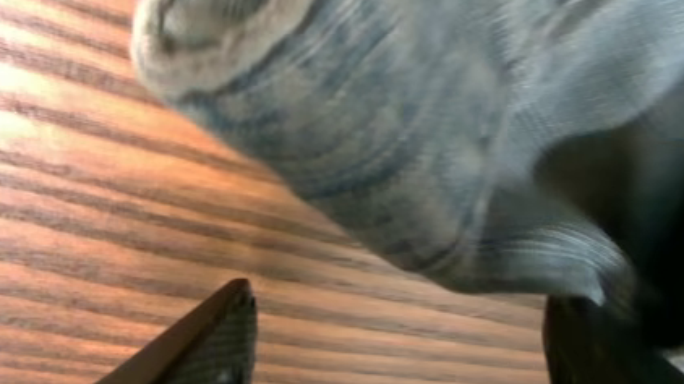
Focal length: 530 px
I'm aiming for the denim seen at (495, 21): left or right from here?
right
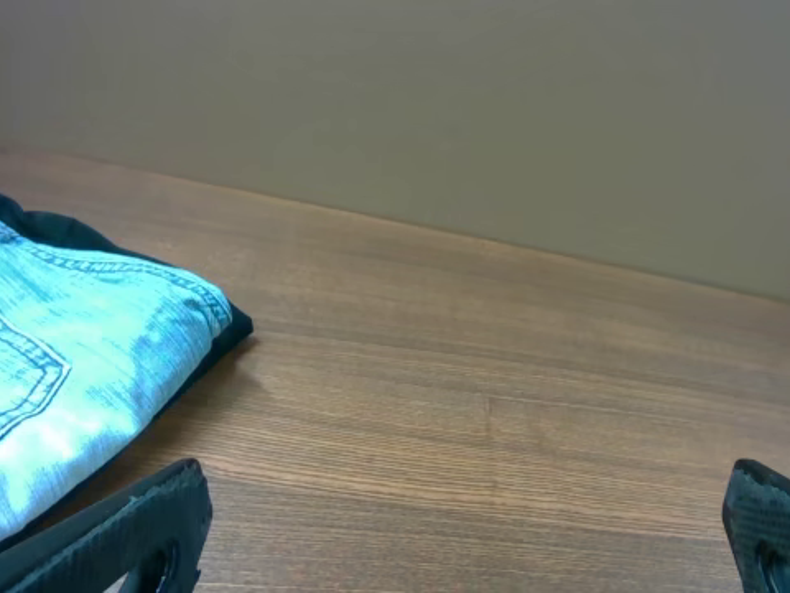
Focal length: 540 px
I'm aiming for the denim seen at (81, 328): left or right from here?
left
